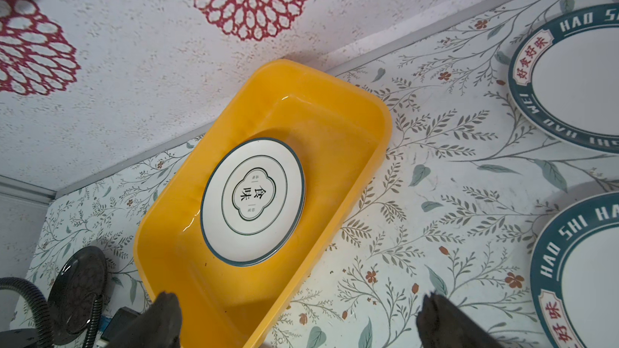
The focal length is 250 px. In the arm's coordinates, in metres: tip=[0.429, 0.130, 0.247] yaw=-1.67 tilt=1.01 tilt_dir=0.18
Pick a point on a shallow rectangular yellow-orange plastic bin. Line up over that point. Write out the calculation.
Shallow rectangular yellow-orange plastic bin: pixel (294, 105)
Going straight down, the gripper lands at: (386, 306)
Gap right in the picture ≈ -0.105 m
Gap up in the picture ≈ 0.284 m
Picture right, in the arm's axes = (cos(yaw), sin(yaw)) = (cos(-1.67), sin(-1.67)) = (-0.099, -0.995)
Picture up, in the arm's axes = (-sin(yaw), cos(yaw)) = (0.995, -0.099)
Move = gap right · picture right + gap up · picture up = -0.105 · (-0.099, -0.995) + 0.284 · (0.995, -0.099) = (0.293, 0.076) m
Goal = tip + move = (0.429, 0.130) + (0.293, 0.076) = (0.722, 0.206) m
Length of the move = √(0.293² + 0.076²) = 0.303 m
Already lined up (within 0.02 m)? 0.303 ≥ 0.02, so no
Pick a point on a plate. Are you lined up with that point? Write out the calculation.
Plate: pixel (589, 71)
Going straight down, the gripper lands at: (386, 306)
Gap right in the picture ≈ 0.262 m
Gap up in the picture ≈ 0.222 m
Picture right, in the arm's axes = (cos(yaw), sin(yaw)) = (cos(-1.67), sin(-1.67)) = (-0.099, -0.995)
Picture up, in the arm's axes = (-sin(yaw), cos(yaw)) = (0.995, -0.099)
Move = gap right · picture right + gap up · picture up = 0.262 · (-0.099, -0.995) + 0.222 · (0.995, -0.099) = (0.195, -0.283) m
Goal = tip + move = (0.429, 0.130) + (0.195, -0.283) = (0.624, -0.153) m
Length of the move = √(0.195² + (-0.283)²) = 0.344 m
Lined up (within 0.02 m)? 0.344 ≥ 0.02, so no
